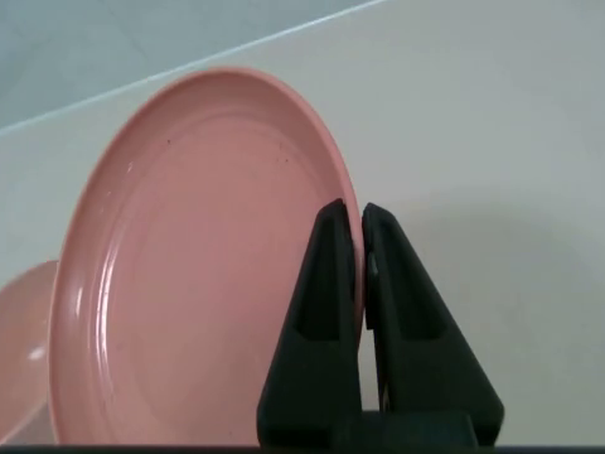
Quick one: point (300, 204) or point (484, 300), which is farther out from the camera? point (484, 300)
Compute the depth of point (315, 250) in camera coordinates. (in centimeters) 10.0
Depth estimate for point (95, 187), please. (in centimeters) 18.5
Work out how far point (575, 267) is from the camera's viewpoint. (in centimeters) 21.8
What depth does the camera see point (67, 426) at (centimeters)? 17.0
